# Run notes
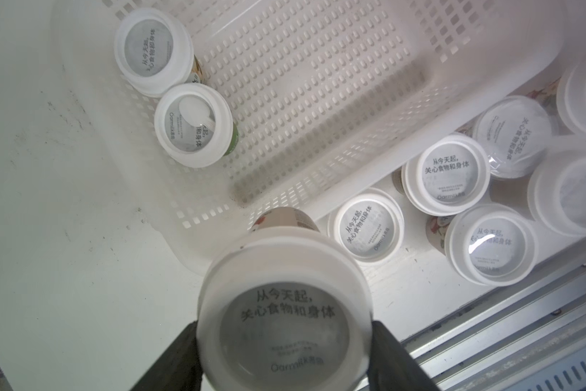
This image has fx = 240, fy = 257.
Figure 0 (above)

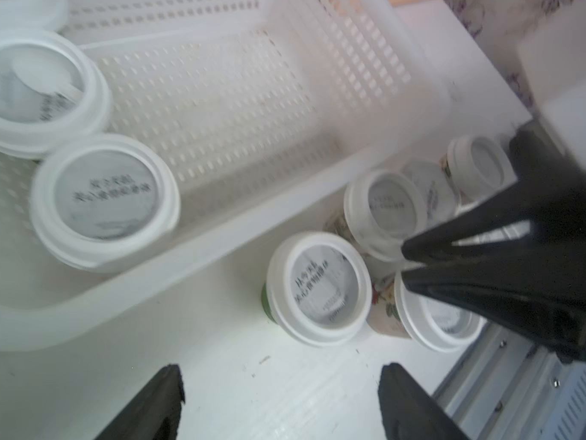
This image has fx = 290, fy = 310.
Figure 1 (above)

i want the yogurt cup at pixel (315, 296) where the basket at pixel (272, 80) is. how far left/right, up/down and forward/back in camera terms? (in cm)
3.4 cm left, 19.6 cm up, 13.8 cm forward
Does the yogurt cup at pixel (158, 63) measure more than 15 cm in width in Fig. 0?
Nope
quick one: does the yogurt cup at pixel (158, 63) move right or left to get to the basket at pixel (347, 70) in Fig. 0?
Right
